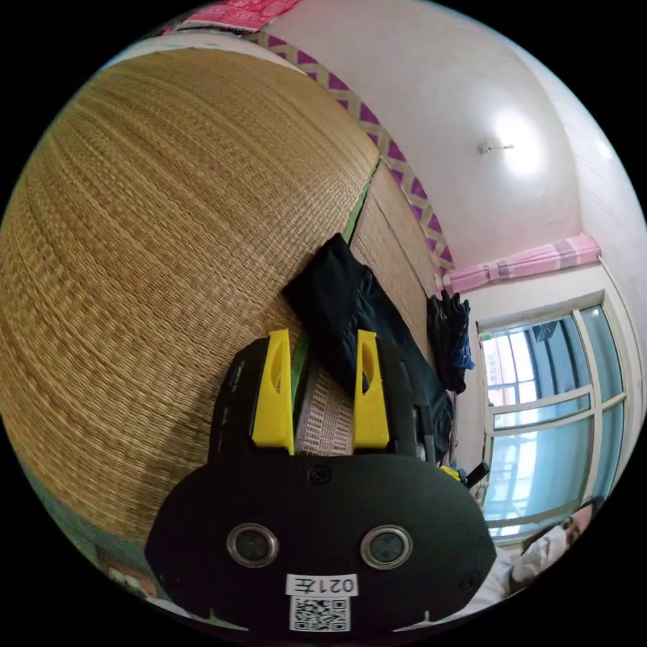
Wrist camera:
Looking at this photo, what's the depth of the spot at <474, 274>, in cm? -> 172.0
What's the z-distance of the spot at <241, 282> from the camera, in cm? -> 17.1
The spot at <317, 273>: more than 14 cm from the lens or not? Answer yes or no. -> yes
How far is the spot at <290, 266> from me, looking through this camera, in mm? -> 225
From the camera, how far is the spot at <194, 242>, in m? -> 0.137
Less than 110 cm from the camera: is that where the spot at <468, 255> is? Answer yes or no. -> no
